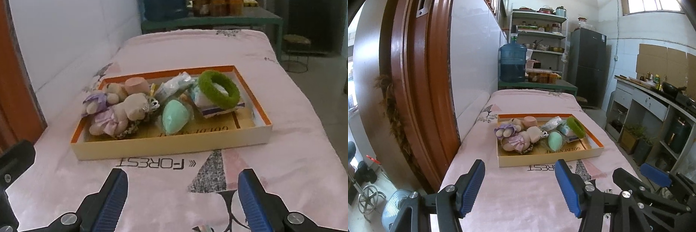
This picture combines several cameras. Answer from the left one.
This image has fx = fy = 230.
What gripper opening do I need for the green egg seen at [175, 115] (meters)? Return JSON. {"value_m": 0.049}
